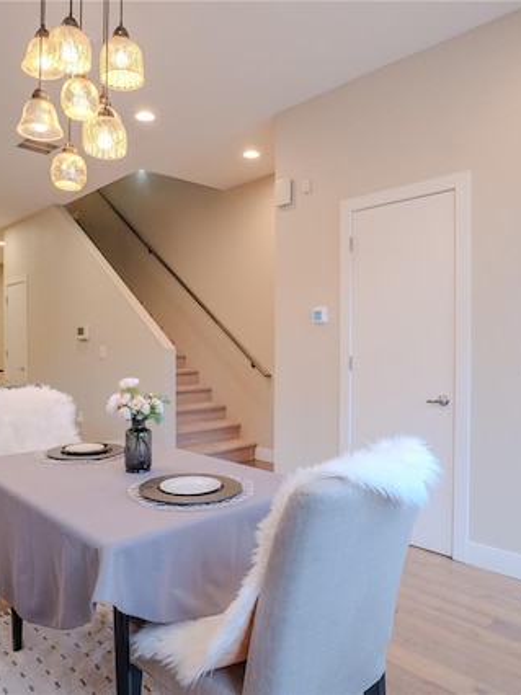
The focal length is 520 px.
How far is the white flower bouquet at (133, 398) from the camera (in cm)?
195.5
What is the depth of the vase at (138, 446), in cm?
195.0
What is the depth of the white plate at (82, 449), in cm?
227.3
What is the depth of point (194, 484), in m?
1.75
